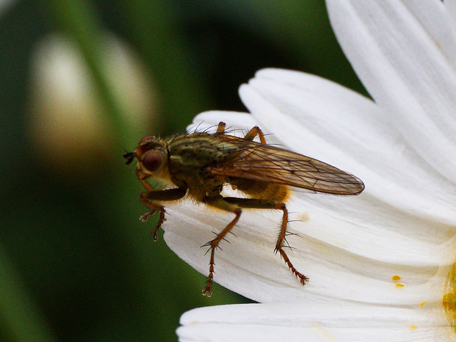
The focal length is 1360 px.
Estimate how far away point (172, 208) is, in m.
0.082
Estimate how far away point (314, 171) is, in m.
0.078
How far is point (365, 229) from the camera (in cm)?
7.9
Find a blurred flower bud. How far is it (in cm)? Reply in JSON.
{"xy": [79, 102], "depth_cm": 10.5}
